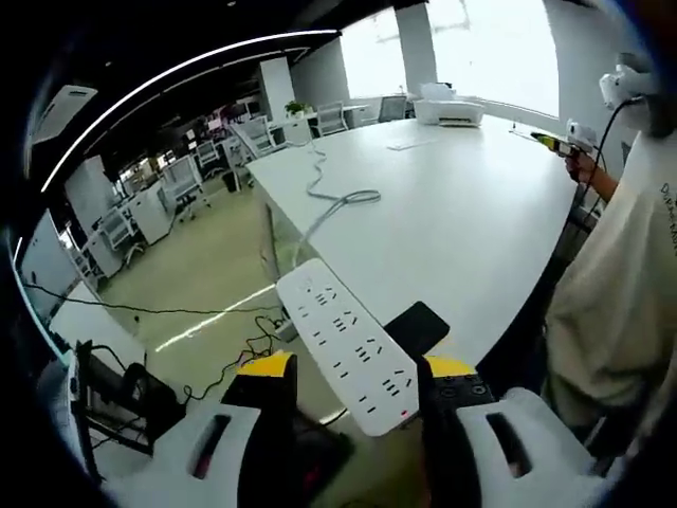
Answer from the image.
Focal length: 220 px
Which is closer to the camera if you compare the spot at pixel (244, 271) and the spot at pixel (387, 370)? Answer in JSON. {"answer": "spot at pixel (387, 370)"}
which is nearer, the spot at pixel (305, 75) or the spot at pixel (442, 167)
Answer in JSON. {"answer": "spot at pixel (442, 167)"}
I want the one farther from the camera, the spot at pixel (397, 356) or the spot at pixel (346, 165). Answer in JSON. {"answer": "spot at pixel (346, 165)"}
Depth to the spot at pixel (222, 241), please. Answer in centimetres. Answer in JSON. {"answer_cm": 190.7}
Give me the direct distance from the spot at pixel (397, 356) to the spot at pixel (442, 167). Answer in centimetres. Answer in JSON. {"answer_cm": 51.5}
